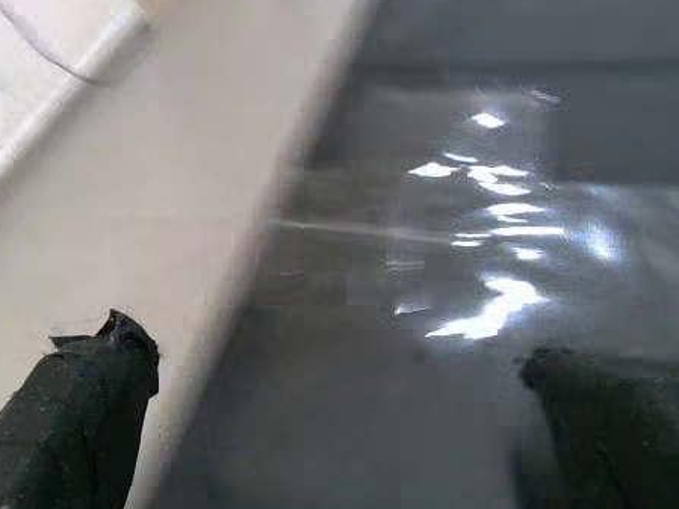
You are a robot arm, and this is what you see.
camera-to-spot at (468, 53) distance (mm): 293
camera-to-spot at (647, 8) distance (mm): 305
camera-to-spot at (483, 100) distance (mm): 262
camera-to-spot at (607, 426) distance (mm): 80
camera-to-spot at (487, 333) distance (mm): 170
